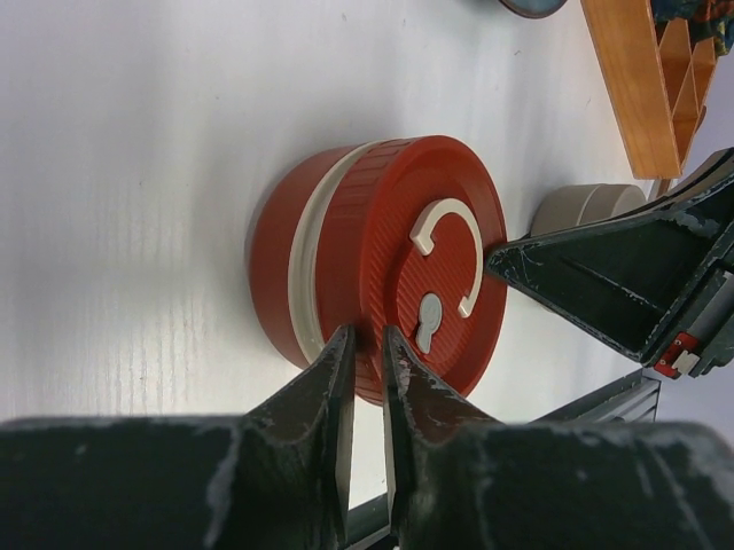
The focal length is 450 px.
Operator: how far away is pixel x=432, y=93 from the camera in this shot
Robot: Approximately 26.6 centimetres.
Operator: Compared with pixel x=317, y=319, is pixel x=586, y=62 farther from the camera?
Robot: Yes.
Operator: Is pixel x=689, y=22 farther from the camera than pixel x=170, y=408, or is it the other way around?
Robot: Pixel x=689, y=22.
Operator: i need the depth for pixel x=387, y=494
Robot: Approximately 28.6 centimetres.
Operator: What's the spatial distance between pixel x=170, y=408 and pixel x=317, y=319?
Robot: Approximately 7.4 centimetres.
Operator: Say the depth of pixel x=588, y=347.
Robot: Approximately 51.2 centimetres.
